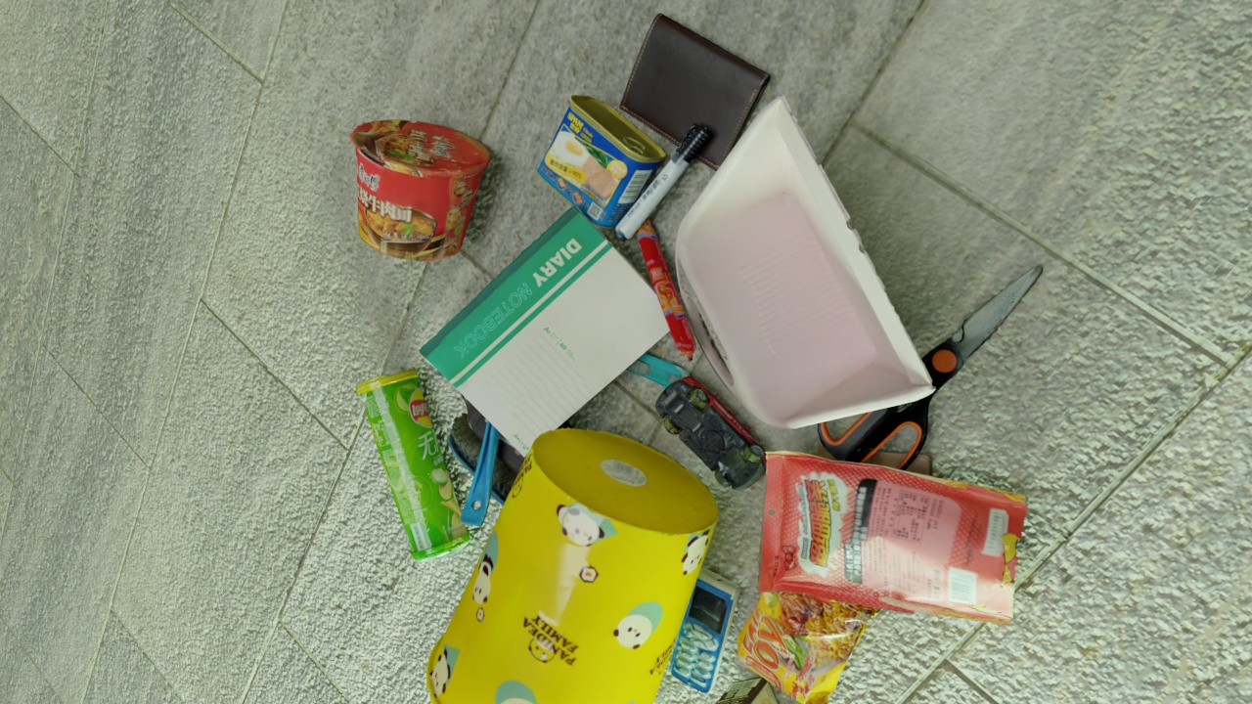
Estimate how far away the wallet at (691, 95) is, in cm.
80.4
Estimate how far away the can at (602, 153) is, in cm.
84.6
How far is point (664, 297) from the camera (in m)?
0.828
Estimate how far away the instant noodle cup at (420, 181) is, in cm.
92.9
